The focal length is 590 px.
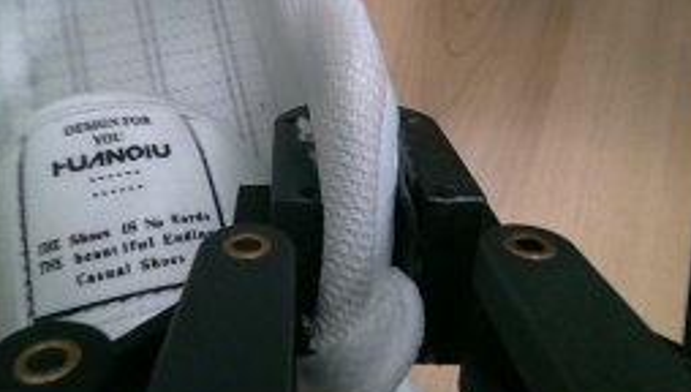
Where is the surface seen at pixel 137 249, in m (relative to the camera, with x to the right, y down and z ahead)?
(-0.036, 0.009, 0.099)

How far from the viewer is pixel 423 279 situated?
0.09 meters

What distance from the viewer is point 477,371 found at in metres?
0.08

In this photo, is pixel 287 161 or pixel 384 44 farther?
pixel 384 44

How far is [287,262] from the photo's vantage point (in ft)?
0.24

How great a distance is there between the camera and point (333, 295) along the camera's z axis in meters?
0.08

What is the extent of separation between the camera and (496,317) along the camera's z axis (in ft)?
0.23

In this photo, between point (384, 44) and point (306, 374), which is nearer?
point (306, 374)

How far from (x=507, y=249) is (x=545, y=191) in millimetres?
163

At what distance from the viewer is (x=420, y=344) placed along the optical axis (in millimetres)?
86

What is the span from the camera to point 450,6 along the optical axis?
0.762 ft

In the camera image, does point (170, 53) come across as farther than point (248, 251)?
Yes

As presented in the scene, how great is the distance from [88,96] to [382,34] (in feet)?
0.40

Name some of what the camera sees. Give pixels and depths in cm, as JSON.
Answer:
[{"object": "printed insole label", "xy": [112, 216], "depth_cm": 10.2}]

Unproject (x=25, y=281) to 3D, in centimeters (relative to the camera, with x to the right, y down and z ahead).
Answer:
(-5.4, 1.5, 9.7)

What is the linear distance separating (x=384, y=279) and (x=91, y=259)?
50mm

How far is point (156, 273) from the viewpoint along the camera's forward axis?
9.8 centimetres

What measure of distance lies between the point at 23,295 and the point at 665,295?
0.751 ft
